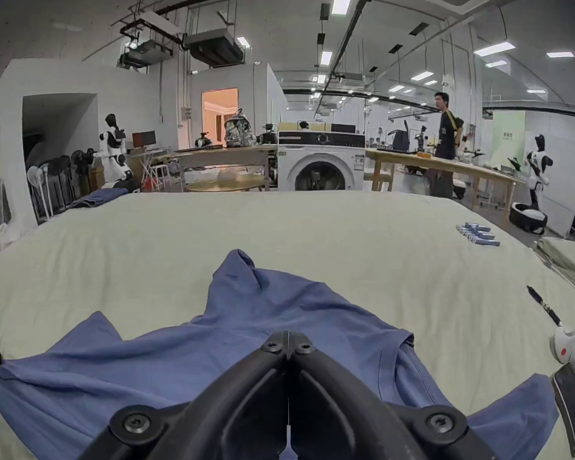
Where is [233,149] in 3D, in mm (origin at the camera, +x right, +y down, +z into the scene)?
(-387, -573, 1474)

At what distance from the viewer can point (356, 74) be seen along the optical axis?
6.64 metres

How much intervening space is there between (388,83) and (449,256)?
8.97 meters

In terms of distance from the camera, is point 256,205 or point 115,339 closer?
point 115,339

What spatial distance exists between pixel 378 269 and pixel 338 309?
154 millimetres

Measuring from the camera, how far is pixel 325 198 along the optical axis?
0.85 m

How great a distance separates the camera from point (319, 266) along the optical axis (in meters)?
0.41

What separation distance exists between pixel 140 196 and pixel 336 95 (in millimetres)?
8126

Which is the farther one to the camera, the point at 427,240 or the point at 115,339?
the point at 427,240

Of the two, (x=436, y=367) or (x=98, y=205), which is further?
(x=98, y=205)

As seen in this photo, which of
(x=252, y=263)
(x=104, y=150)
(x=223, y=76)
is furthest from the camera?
(x=223, y=76)

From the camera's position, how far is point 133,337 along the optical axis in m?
0.23

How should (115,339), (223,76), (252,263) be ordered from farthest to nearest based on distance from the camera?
(223,76) → (252,263) → (115,339)

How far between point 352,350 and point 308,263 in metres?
0.21

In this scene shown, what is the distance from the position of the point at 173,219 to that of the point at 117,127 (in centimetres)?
373.7

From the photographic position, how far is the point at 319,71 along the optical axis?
6822 millimetres

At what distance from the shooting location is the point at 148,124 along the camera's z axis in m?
4.75

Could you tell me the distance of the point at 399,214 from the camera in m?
0.68

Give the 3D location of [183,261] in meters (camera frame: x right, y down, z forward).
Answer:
(-0.215, 0.064, 0.417)

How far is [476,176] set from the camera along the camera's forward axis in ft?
4.33

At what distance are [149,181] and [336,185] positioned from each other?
404.0cm

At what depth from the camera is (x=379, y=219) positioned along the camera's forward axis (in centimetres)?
63.6

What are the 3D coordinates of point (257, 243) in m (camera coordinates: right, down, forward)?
(-0.069, 0.030, 0.495)
